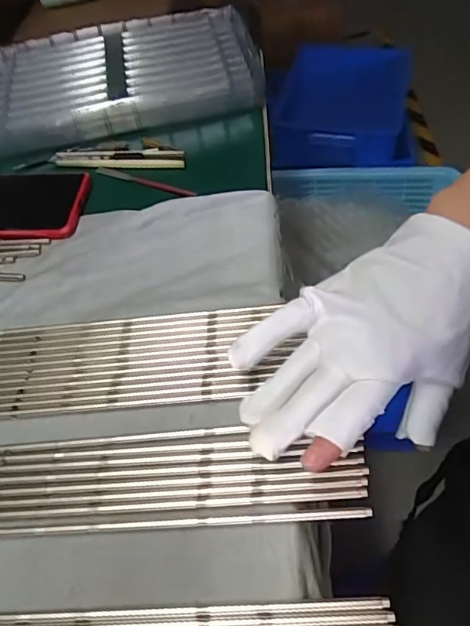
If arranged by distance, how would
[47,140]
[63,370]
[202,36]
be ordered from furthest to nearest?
1. [202,36]
2. [47,140]
3. [63,370]

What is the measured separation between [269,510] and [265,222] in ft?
0.75

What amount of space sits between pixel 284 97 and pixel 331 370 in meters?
1.45

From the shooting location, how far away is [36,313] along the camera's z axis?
37.7cm

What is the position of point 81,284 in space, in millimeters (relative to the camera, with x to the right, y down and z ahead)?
(-115, -21, 389)

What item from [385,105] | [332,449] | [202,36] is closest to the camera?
[332,449]

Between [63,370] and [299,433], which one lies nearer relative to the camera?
[299,433]

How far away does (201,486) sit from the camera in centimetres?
28.8

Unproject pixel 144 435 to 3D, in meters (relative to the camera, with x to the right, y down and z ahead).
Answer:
(-0.055, 0.074, 0.311)

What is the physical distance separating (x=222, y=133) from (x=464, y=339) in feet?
1.08

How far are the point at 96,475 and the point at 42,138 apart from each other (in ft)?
1.12

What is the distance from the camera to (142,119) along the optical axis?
49.7 centimetres

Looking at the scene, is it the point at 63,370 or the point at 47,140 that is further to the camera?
the point at 47,140

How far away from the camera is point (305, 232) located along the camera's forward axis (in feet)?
2.52

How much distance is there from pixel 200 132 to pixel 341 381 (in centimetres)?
32.2

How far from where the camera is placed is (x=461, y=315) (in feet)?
0.92

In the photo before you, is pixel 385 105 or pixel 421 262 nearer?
pixel 421 262

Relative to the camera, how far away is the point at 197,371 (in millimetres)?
335

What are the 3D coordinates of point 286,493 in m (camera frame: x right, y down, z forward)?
(0.028, 0.100, 0.281)

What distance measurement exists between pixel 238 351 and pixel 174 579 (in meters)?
0.13

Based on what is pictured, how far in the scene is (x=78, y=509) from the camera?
0.943 ft

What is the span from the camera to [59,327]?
366mm

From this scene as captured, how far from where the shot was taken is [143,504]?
28.6 centimetres
